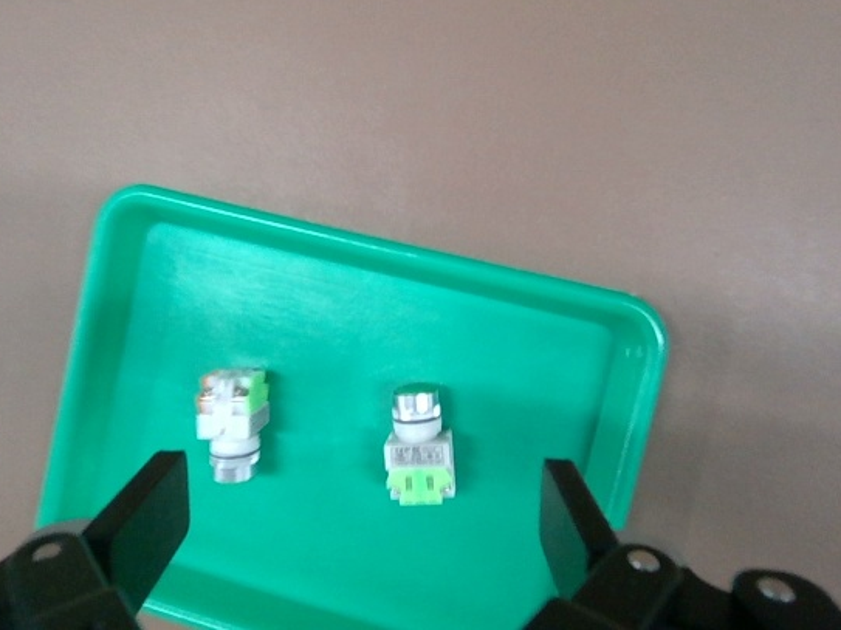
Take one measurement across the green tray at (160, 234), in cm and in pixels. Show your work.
True size ~ 33.7 cm
Opposite edges: (64, 382), (627, 509)
Apparent size = sqrt((627 - 64)**2 + (509 - 382)**2) = 577 px
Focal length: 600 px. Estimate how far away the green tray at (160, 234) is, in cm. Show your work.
Distance = focal length * true size / apparent size = 600 * 33.7 / 577 = 35.0 cm
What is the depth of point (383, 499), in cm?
36.7
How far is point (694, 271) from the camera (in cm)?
34.3
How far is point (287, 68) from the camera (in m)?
0.366
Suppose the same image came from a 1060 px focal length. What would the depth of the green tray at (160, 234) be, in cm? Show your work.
Distance = focal length * true size / apparent size = 1060 * 33.7 / 577 = 61.9 cm
